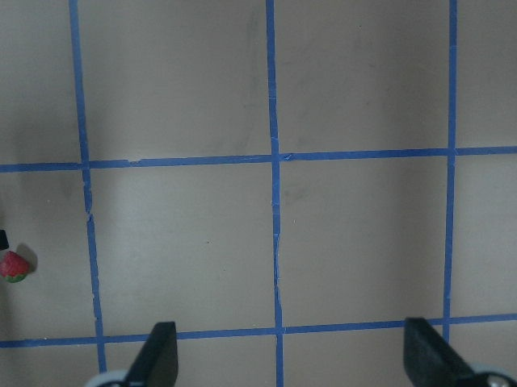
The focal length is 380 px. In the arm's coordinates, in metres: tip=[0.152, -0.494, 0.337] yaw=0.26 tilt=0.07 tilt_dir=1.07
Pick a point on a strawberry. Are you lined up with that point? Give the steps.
Strawberry: pixel (14, 268)
Spot straight below the gripper: (258, 225)
Offset right in the picture ≈ -0.310 m
Offset up in the picture ≈ -0.043 m
Picture right, in the arm's axes = (cos(yaw), sin(yaw)) = (cos(0.26), sin(0.26)) = (0.966, 0.257)
Picture up, in the arm's axes = (-sin(yaw), cos(yaw)) = (-0.257, 0.966)
Move = offset right × picture right + offset up × picture up = -0.310 × (0.966, 0.257) + (-0.043) × (-0.257, 0.966) = (-0.288, -0.121) m
Target = tip + move = (0.152, -0.494) + (-0.288, -0.121) = (-0.136, -0.615) m
Length of the move = √((-0.288)² + (-0.121)²) = 0.312 m
Lined up (within 0.02 m)? 0.312 ≥ 0.02, so no
